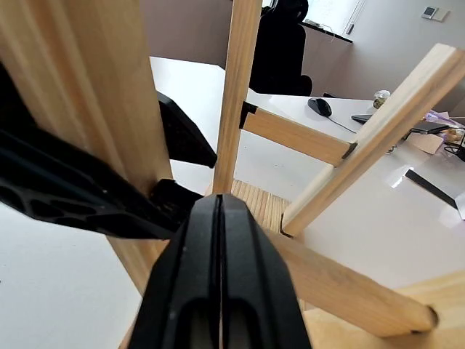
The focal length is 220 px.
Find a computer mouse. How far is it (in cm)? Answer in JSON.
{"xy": [321, 105], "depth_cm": 76.5}
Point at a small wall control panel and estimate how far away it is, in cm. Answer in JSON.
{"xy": [431, 12], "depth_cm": 167.1}
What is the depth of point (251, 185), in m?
0.353
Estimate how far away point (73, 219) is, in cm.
8.3
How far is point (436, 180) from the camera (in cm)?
59.1
